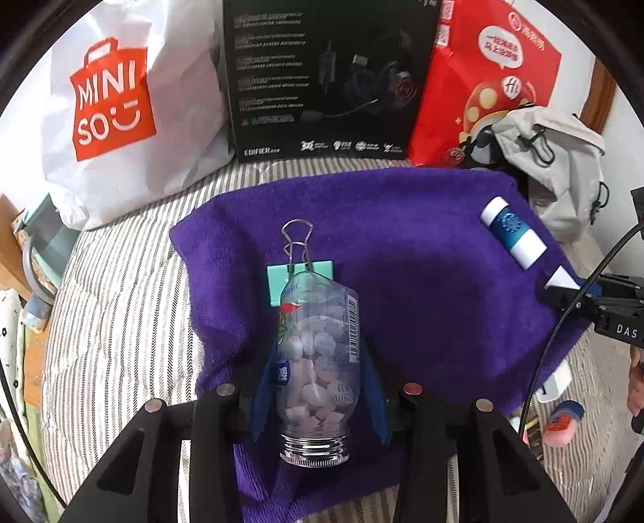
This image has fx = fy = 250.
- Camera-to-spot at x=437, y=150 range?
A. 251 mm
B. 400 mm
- A. 251 mm
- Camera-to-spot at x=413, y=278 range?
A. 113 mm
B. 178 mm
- B. 178 mm
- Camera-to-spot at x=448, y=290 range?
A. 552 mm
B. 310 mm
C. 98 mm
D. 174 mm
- D. 174 mm
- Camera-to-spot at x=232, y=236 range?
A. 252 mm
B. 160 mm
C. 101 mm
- B. 160 mm
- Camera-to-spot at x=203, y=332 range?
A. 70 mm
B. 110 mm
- B. 110 mm
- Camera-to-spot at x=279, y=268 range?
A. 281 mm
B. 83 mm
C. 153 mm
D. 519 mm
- C. 153 mm
